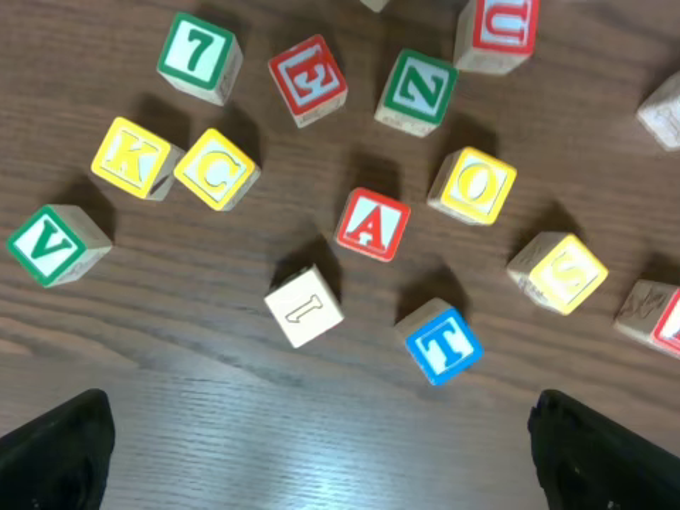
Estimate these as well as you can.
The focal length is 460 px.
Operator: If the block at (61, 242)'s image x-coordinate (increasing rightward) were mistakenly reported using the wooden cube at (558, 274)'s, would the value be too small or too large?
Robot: too large
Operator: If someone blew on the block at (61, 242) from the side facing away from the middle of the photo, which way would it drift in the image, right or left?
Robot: right
